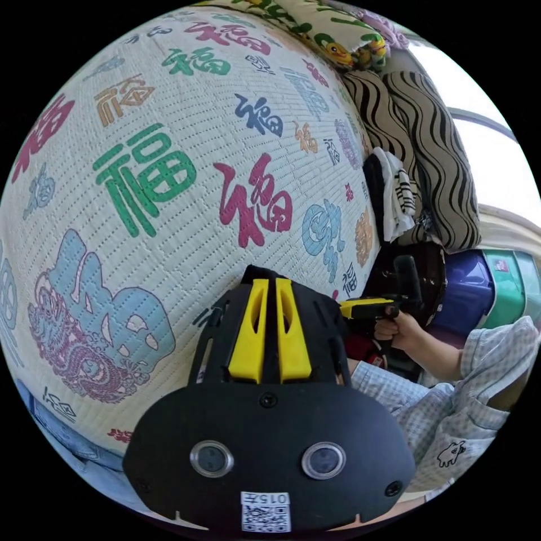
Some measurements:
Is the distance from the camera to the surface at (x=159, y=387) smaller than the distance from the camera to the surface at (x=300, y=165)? Yes.
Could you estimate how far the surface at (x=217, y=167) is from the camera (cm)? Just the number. 11.5
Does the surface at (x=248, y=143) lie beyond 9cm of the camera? Yes.
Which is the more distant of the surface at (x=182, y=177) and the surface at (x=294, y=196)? surface at (x=294, y=196)
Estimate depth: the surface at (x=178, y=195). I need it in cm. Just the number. 10.2
